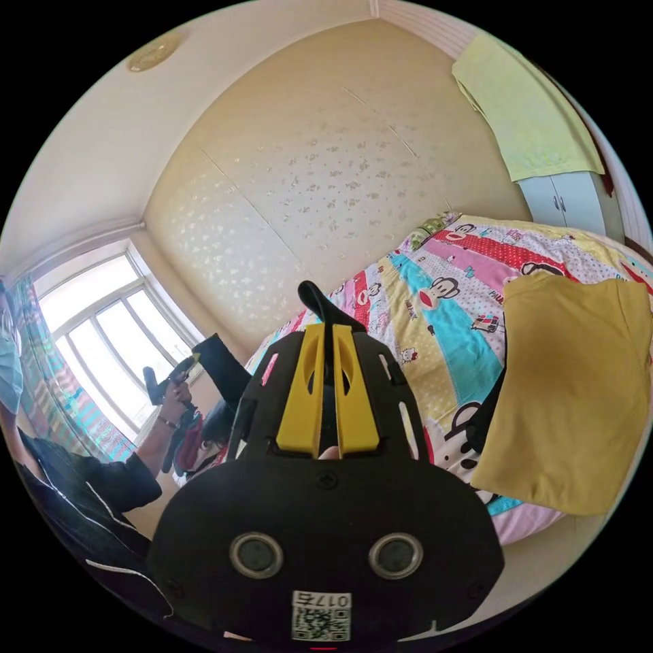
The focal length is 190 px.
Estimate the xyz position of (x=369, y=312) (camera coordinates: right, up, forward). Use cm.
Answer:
(23.5, 10.7, 102.7)

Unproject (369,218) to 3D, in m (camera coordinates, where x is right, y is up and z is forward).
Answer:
(0.383, 1.027, 1.533)

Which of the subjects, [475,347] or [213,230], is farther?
[213,230]

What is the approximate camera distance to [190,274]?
2117 mm

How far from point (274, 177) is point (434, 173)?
1.487 m

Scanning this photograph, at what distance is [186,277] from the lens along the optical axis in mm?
2151

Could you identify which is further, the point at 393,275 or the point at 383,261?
the point at 383,261

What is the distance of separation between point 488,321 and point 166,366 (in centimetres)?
277.9

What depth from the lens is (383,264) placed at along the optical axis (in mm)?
1522

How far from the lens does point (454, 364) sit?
1.396ft

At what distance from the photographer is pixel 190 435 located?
0.795 m

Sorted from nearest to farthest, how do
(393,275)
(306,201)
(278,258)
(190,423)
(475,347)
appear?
(475,347), (190,423), (393,275), (306,201), (278,258)

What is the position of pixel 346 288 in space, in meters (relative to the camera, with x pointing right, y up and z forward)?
(0.182, 0.406, 1.726)

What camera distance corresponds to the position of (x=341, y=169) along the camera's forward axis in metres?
1.336

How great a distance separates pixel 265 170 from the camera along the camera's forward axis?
140.8cm

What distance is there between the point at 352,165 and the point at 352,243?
29.29 inches

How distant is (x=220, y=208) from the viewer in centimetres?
164.4

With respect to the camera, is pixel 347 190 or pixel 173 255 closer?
pixel 347 190

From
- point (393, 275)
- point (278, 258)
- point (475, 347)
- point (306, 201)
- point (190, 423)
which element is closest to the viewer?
point (475, 347)

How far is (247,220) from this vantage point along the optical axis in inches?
66.37

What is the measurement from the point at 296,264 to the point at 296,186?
77.9cm

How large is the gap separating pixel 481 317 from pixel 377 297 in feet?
2.231

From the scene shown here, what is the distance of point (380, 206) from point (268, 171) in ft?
3.710
